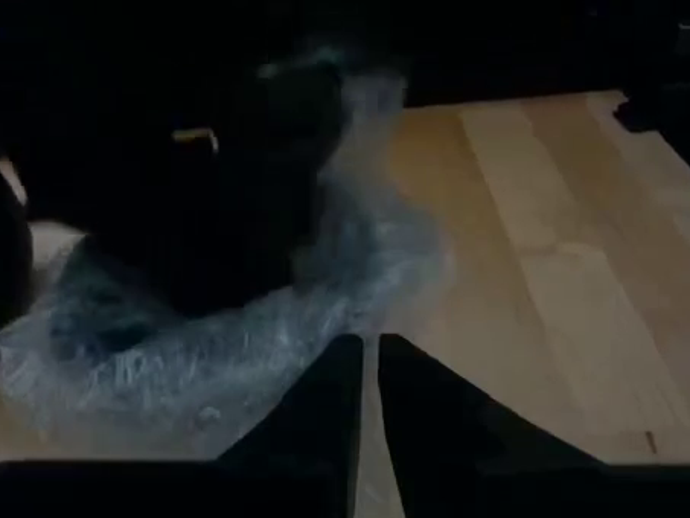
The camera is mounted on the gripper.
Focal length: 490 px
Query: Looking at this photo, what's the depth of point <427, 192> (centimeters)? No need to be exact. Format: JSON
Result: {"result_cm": 30}
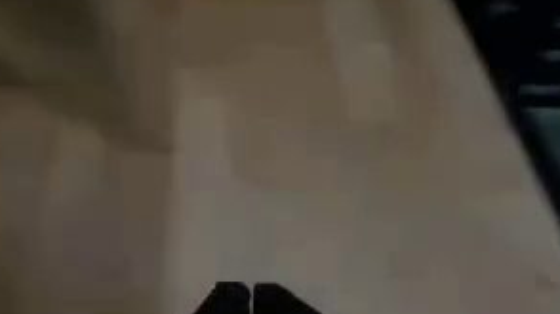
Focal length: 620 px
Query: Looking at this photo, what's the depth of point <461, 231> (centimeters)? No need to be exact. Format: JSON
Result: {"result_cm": 42}
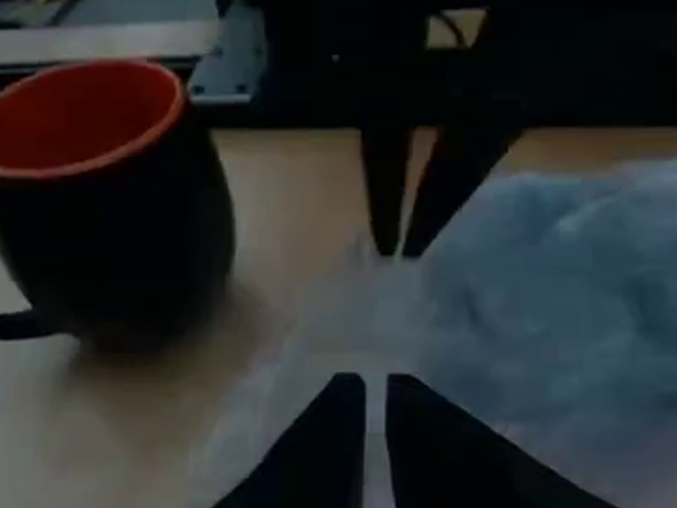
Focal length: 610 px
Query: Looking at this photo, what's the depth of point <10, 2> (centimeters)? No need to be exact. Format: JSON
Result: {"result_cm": 236}
